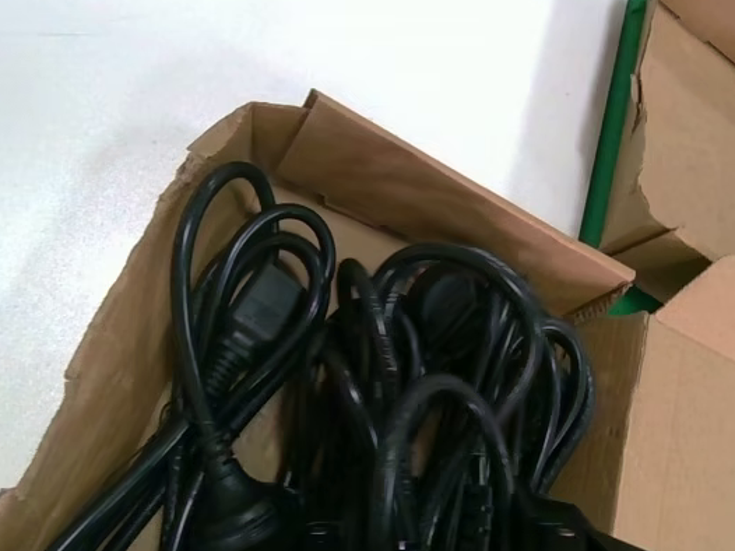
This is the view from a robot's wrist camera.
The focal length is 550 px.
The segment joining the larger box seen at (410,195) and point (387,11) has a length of 13.9 centimetres.
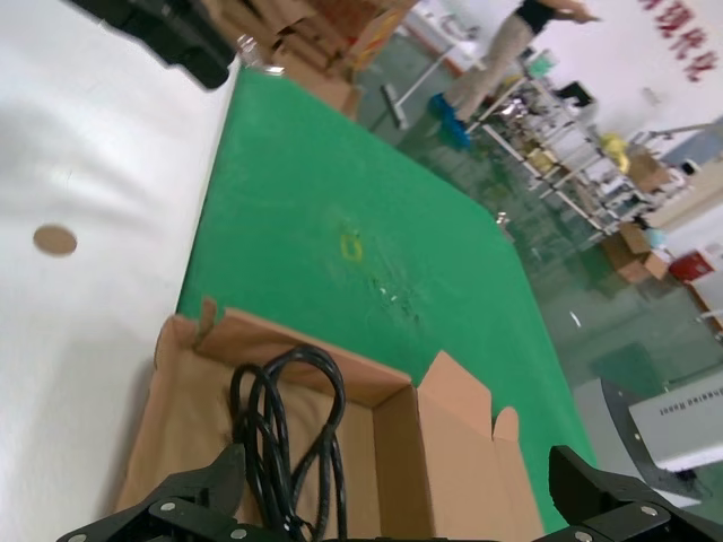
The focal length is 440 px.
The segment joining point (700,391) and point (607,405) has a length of 38.8 centimetres.
